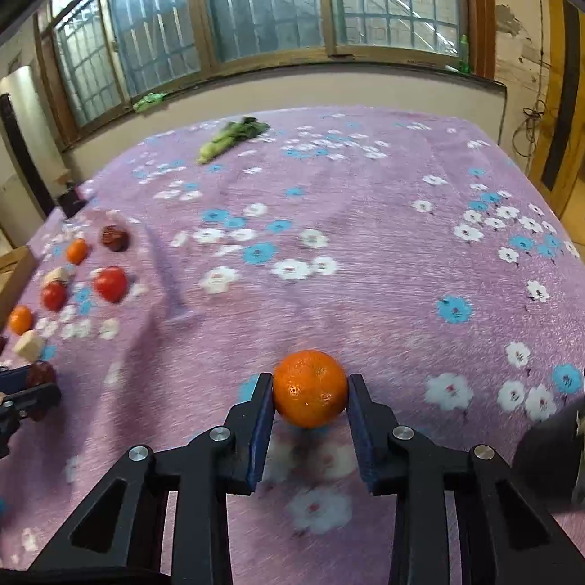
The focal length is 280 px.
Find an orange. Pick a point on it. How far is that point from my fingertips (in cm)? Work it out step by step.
Where the fingertips would meet: pixel (310, 386), depth ≈ 12.9 cm
Orange: pixel (309, 388), depth ≈ 10.4 cm
Ahead = object depth - fingertip depth = 10.4 - 12.9 = -2.5 cm
Right of the fingertips ≈ -0.1 cm
Down from the fingertips ≈ -0.6 cm
Distance = √(ahead² + right² + down²) = √((-2.5)² + (-0.1)² + (-0.6)²) = 2.6 cm
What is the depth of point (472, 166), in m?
0.281
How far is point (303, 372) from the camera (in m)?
0.108
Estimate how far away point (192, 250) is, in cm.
21.8
